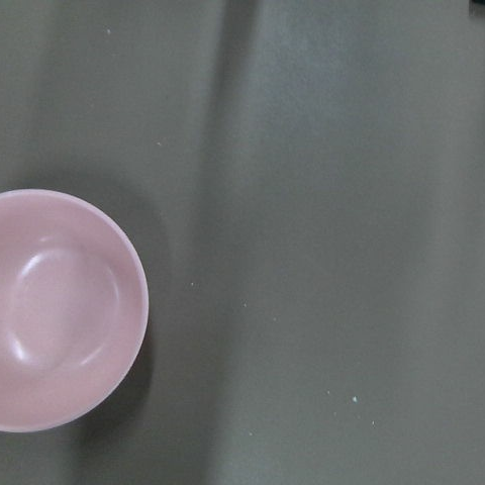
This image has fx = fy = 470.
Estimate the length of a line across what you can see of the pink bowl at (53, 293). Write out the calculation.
Physical size: about 13.6 cm
Edge pixels: (53, 192), (53, 426)
Apparent size = 426 - 192 = 234 px
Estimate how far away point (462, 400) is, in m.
0.323
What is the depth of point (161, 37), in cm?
34.1
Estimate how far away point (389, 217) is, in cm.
33.5
